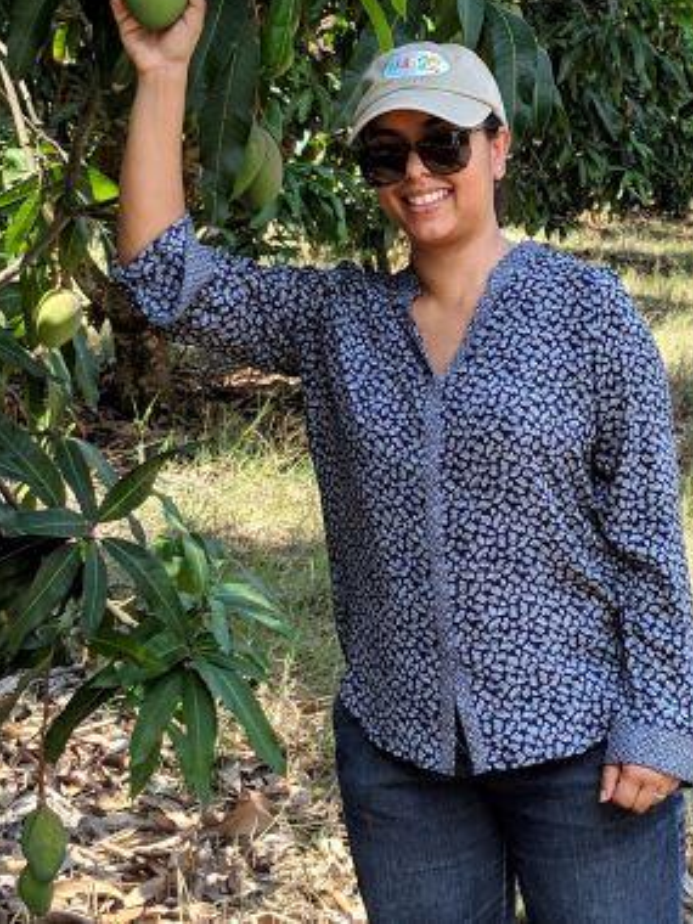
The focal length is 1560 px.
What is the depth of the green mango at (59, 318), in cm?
195.5
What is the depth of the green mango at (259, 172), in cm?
182.3
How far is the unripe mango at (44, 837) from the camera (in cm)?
181.7
